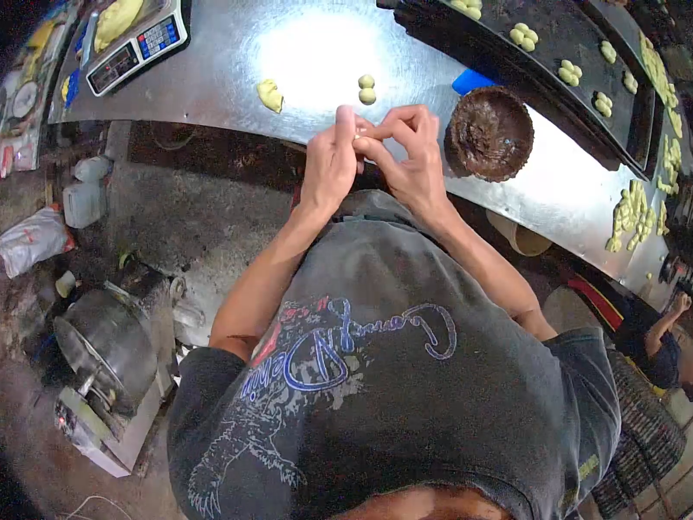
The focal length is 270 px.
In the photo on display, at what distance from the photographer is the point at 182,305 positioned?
1.522m

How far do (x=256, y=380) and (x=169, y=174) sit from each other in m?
1.479

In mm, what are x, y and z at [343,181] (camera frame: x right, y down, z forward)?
(-5, -88, 290)

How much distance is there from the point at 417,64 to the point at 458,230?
40.5cm

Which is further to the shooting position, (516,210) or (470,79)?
(516,210)

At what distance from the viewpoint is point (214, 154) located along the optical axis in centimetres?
119.7

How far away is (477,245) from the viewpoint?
0.322 metres

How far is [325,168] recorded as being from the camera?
0.926ft

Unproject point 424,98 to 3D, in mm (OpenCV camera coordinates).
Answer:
(157, -345, 471)

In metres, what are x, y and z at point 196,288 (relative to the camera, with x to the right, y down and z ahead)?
(-0.977, 0.178, 1.521)

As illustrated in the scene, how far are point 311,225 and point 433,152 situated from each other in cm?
16.3

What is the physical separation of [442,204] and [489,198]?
359mm

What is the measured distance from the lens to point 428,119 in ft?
0.862

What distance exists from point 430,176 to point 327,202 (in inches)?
4.74

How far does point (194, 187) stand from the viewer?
1.258m

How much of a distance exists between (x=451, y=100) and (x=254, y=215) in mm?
1211

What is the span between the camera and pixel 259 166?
129.6 cm

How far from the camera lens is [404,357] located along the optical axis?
0.589 feet

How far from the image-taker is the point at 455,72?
1.439 feet
